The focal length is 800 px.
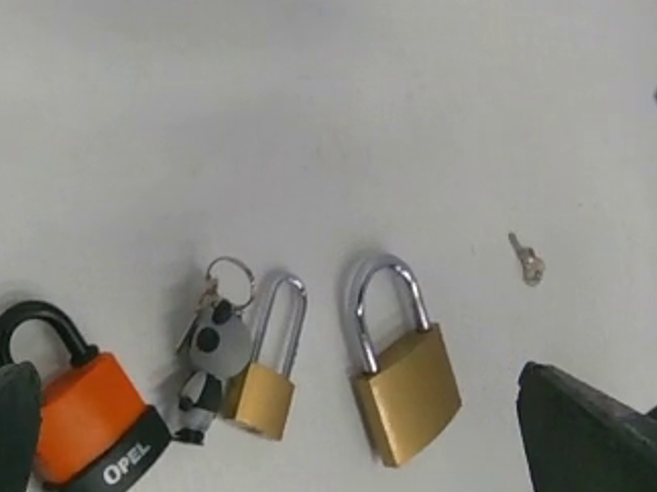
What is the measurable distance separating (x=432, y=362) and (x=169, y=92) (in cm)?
19.4

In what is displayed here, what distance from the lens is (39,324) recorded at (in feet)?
0.881

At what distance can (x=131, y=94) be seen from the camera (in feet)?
1.001

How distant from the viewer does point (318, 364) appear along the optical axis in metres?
0.373

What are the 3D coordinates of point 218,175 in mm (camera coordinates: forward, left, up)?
(335, 46, 29)

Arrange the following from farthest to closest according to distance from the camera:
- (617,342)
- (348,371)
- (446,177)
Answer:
(617,342)
(446,177)
(348,371)

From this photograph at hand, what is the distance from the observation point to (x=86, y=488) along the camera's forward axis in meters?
0.253

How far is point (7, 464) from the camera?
0.127 m

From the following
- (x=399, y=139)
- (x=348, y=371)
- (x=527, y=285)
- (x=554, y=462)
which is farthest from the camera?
(x=527, y=285)

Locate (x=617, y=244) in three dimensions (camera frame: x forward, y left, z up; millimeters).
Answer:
(637, -226, 0)

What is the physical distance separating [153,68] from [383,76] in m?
0.149

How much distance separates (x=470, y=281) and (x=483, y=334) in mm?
34

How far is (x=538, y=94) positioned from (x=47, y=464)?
42.0 centimetres

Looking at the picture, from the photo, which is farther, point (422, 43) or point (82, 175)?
point (422, 43)

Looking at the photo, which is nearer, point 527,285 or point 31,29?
point 31,29

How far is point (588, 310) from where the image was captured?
0.593m

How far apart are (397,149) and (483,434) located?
178mm

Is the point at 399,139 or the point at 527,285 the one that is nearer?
the point at 399,139

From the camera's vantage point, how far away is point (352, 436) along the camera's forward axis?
387 millimetres

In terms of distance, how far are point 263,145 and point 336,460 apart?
152mm

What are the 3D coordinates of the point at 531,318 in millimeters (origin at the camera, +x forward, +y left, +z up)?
(529, -133, -48)

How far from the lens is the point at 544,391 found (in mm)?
137

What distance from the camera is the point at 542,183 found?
0.549 meters
